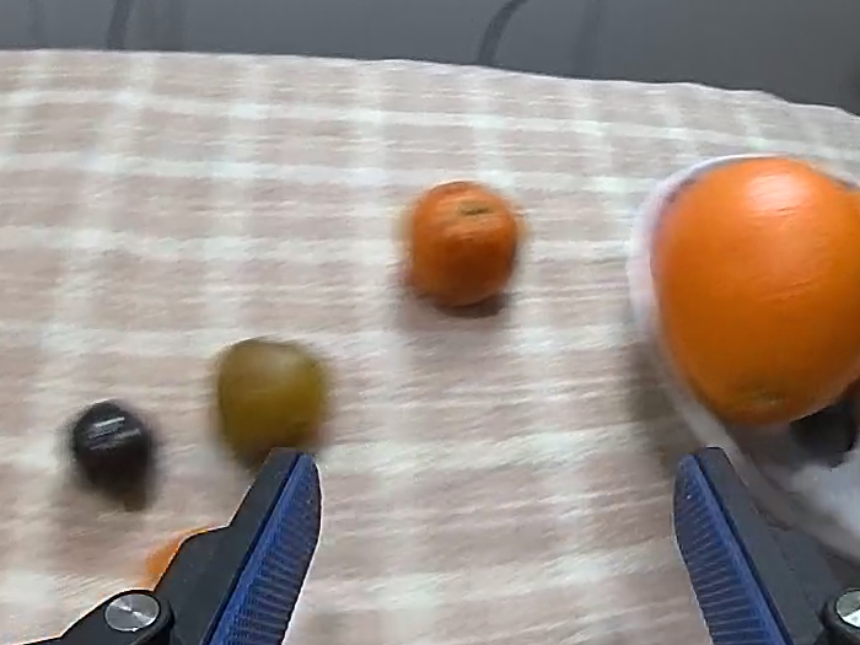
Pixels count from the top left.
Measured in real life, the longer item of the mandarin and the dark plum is the mandarin.
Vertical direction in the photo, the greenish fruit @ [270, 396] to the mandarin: up.
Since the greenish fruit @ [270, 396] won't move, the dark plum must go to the right in the image to meet it.
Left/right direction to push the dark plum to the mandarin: right.
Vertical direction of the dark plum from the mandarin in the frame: down
